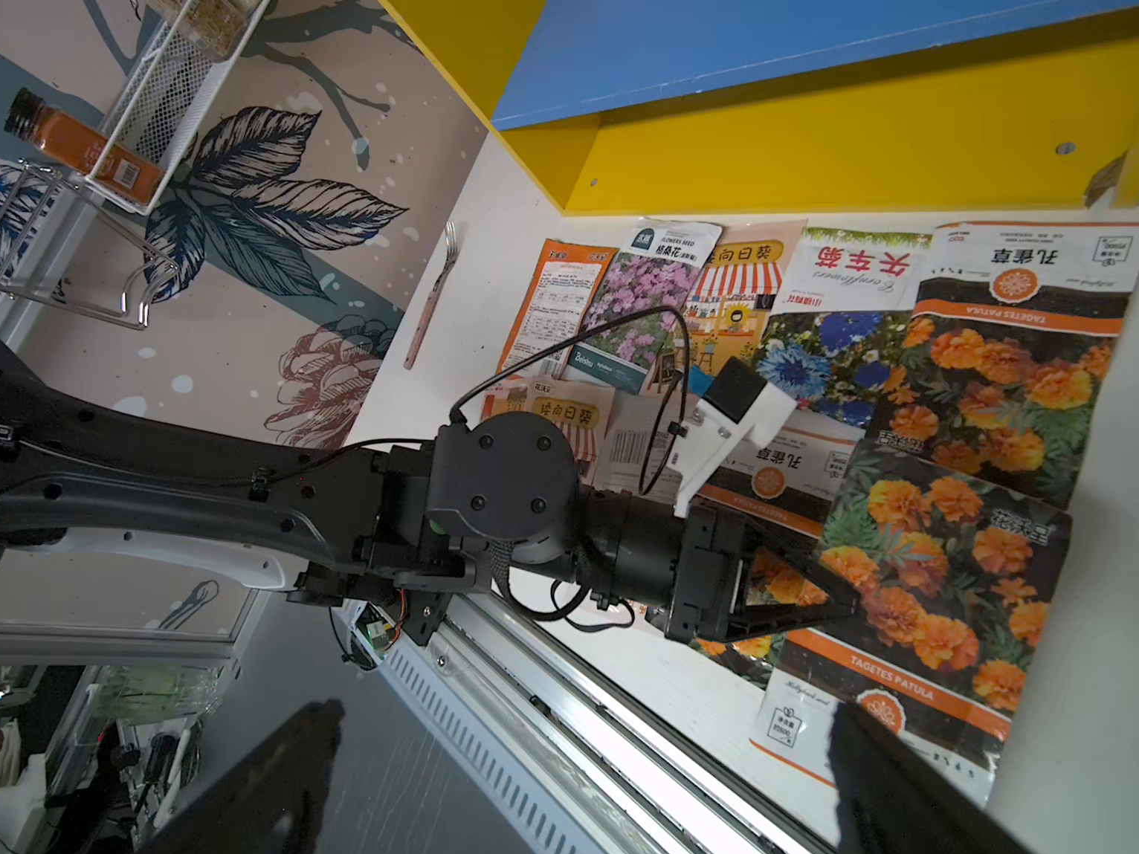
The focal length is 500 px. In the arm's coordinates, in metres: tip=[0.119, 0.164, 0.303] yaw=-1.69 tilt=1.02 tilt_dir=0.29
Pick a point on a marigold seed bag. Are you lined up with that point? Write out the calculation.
Marigold seed bag: pixel (943, 589)
Spot straight below the gripper: (832, 703)
Error right in the picture ~ 0.073 m
Error up in the picture ~ 0.054 m
Picture right, in the arm's axes = (cos(yaw), sin(yaw)) = (cos(-1.69), sin(-1.69)) = (-0.119, -0.993)
Picture up, in the arm's axes = (-sin(yaw), cos(yaw)) = (0.993, -0.119)
Move = error right * picture right + error up * picture up = 0.073 * (-0.119, -0.993) + 0.054 * (0.993, -0.119) = (0.045, -0.079) m
Goal = tip + move = (0.119, 0.164) + (0.045, -0.079) = (0.164, 0.085) m
Length of the move = sqrt(0.045**2 + (-0.079)**2) = 0.091 m
Lined up (within 0.02 m)? 0.091 >= 0.02, so no
